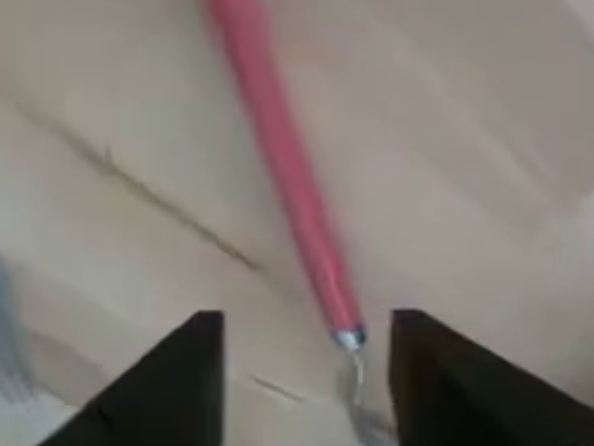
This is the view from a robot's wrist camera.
the spot at pixel (84, 120) depth = 16.9 centimetres
the spot at pixel (149, 144) depth = 17.3 centimetres
the spot at pixel (480, 213) depth = 18.6 centimetres
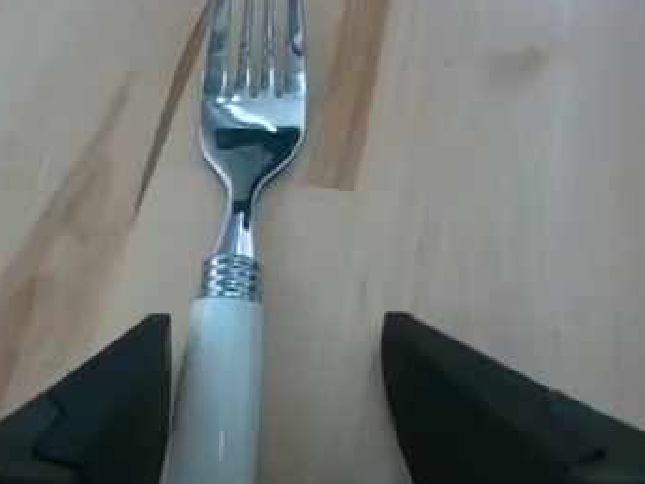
the spot at pixel (497, 77) depth = 13.2 centimetres
the spot at pixel (398, 49) depth = 13.4 centimetres
the spot at pixel (336, 469) depth = 9.6 centimetres
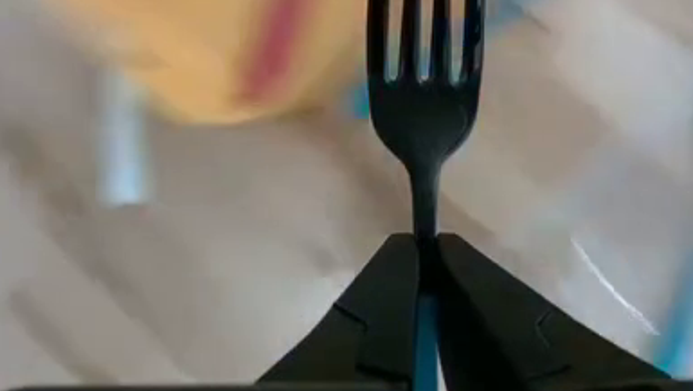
the spot at pixel (107, 9) depth = 24.5 centimetres
the spot at pixel (594, 285) depth = 25.4 centimetres
the spot at pixel (641, 40) depth = 25.2 centimetres
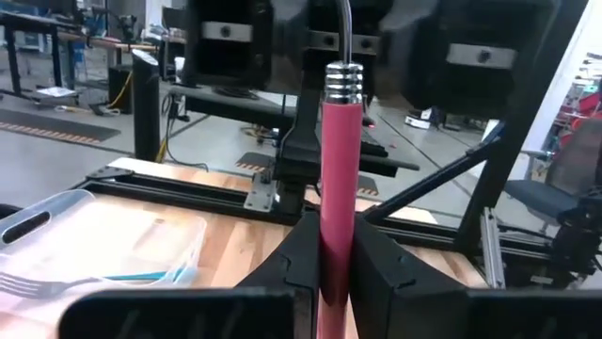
the spot at pixel (494, 215) depth = 55.7 centimetres
the spot at pixel (147, 15) depth = 441.5 centimetres
the spot at pixel (541, 156) depth = 247.0 centimetres
